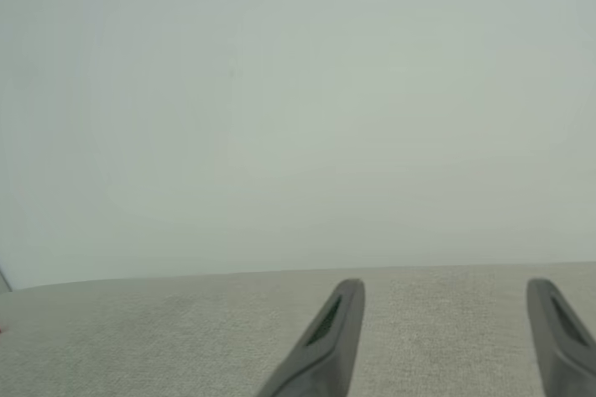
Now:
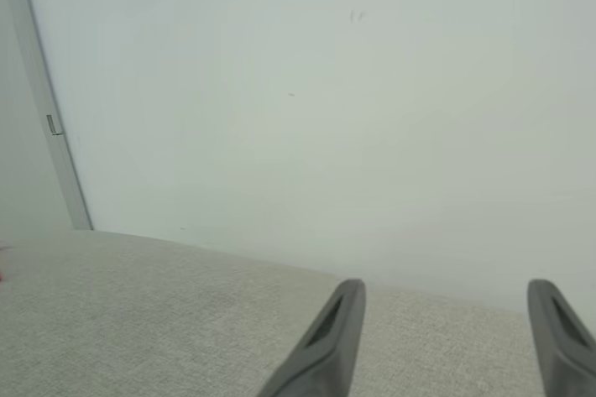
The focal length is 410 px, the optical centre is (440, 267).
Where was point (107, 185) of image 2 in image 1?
[20, 247]
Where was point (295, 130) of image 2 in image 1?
[196, 167]
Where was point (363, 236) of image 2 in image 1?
[273, 240]
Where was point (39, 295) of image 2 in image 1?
[44, 330]
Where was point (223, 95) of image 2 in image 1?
[124, 148]
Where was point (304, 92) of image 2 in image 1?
[197, 137]
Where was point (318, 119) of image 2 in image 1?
[214, 156]
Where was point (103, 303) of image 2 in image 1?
[100, 321]
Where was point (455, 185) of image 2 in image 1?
[335, 187]
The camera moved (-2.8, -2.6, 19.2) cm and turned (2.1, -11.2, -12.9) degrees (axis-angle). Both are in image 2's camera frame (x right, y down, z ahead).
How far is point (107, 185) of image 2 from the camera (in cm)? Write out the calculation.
In image 1: (20, 247)
Lens distortion: too large to triangulate
Depth by eye: about 76.6 cm
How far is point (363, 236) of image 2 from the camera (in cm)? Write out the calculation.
In image 1: (273, 240)
Lens distortion: small
Without the rotation = (273, 240) rotated by (-2.1, 11.2, 12.9) degrees = (368, 230)
Parallax in y = 230 - 236 = -6 px, too small to triangulate
Depth by eye: about 57.8 cm
